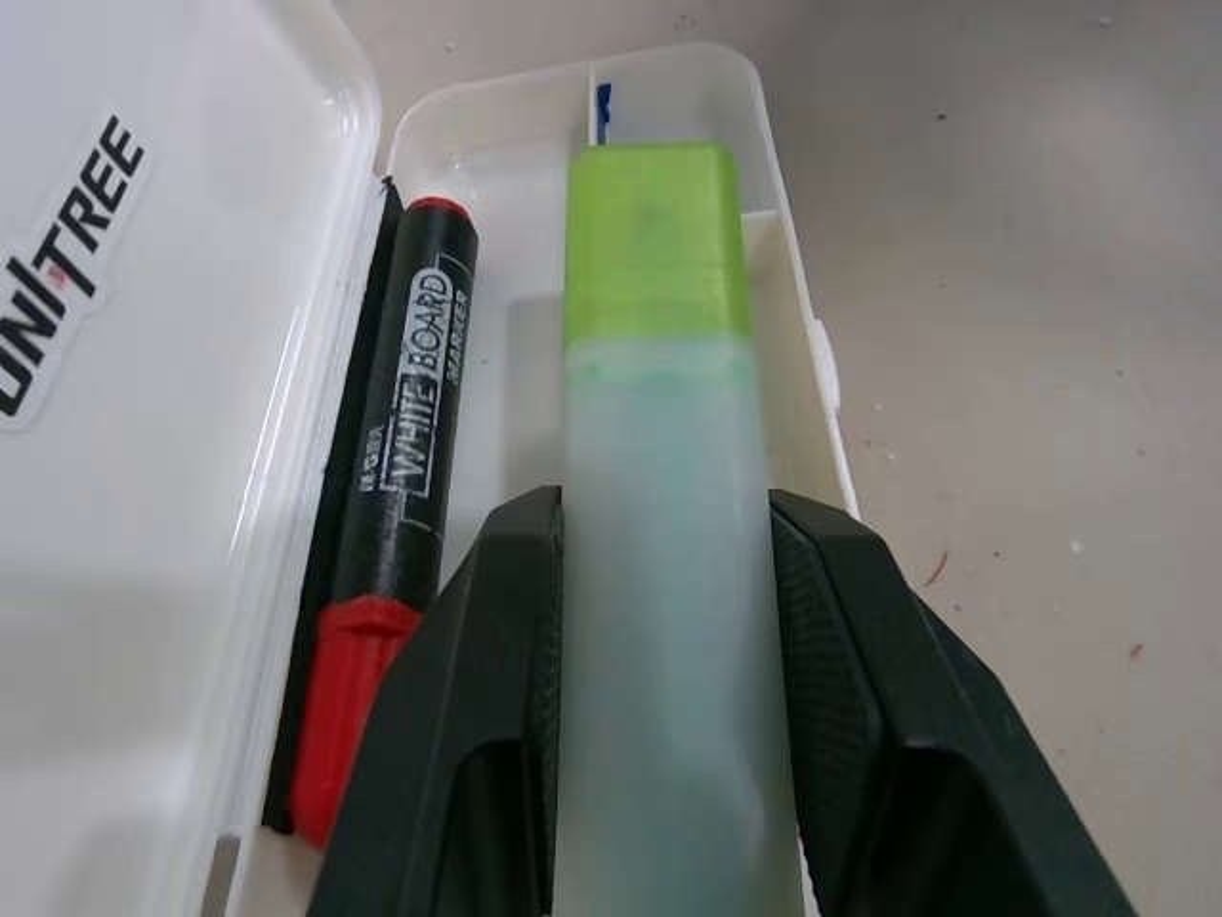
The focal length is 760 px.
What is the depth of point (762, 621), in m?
0.084
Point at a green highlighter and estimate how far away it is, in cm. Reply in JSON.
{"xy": [676, 788], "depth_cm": 7.7}
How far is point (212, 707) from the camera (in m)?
0.107
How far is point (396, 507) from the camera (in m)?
0.128
